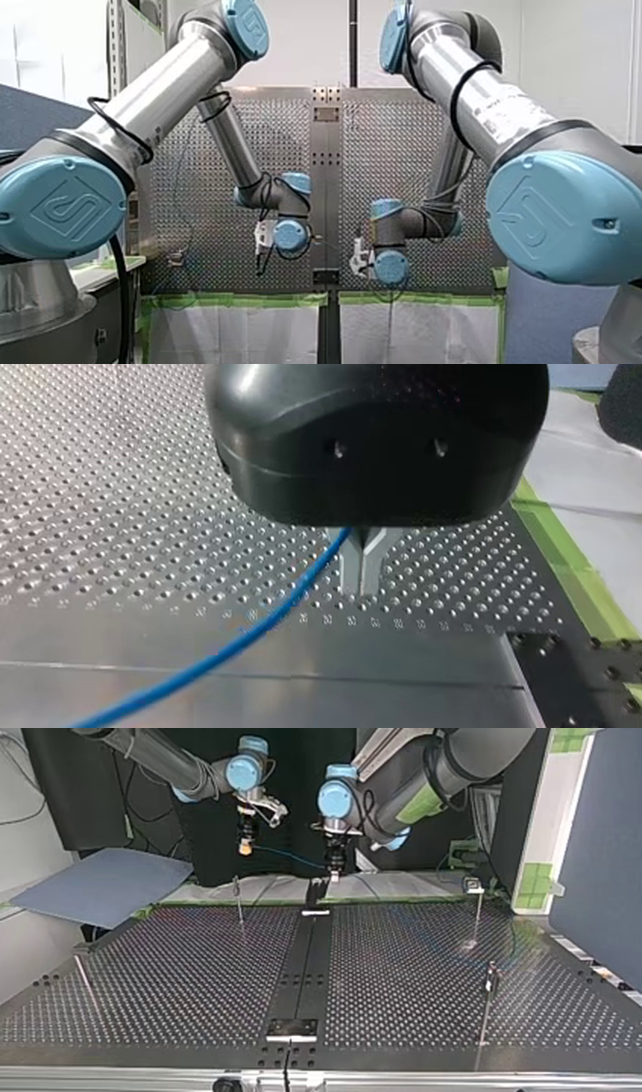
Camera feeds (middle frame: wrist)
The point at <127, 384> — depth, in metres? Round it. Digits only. 0.63
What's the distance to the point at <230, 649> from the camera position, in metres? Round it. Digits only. 0.34
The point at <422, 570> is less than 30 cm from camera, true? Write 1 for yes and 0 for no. 0
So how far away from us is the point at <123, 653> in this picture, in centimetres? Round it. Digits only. 32
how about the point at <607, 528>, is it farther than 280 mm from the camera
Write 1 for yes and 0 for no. 1
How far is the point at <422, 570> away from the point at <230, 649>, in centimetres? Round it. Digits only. 20
